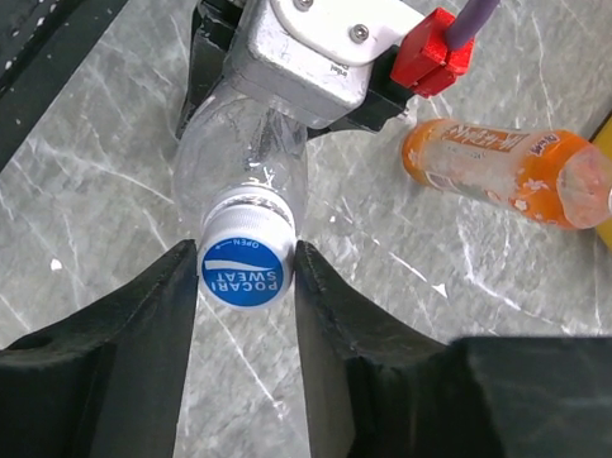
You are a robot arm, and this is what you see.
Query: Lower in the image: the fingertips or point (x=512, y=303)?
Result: point (x=512, y=303)
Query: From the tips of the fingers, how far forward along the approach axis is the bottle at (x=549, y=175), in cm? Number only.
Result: 13.1
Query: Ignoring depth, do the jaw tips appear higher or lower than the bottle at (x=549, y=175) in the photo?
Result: lower
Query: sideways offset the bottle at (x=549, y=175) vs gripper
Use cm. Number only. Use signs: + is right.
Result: +18.8
